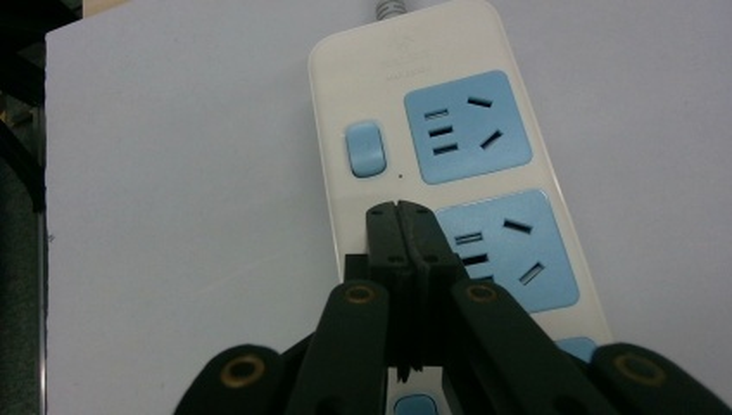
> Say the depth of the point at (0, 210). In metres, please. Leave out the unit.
1.028
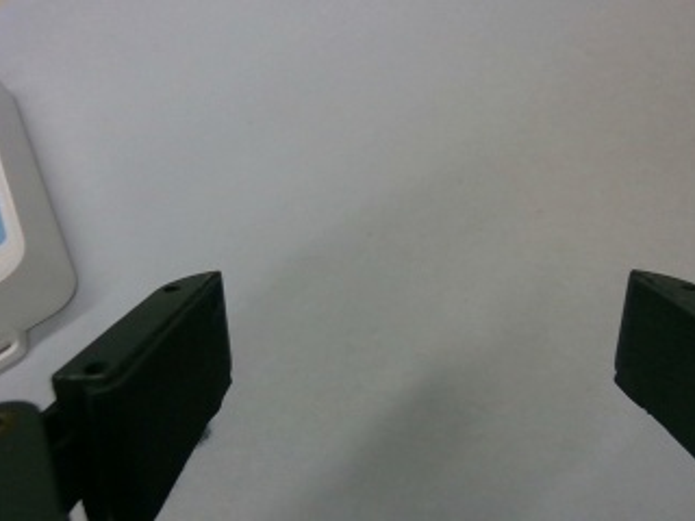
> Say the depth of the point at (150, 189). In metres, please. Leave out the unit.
0.214
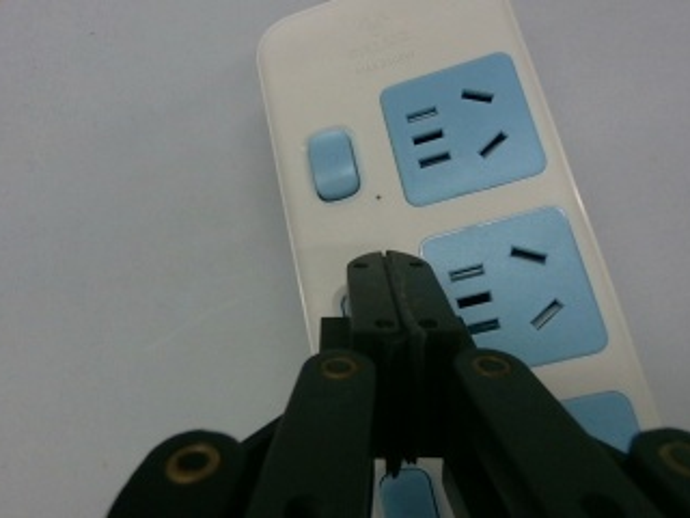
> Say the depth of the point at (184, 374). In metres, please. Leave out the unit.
0.150
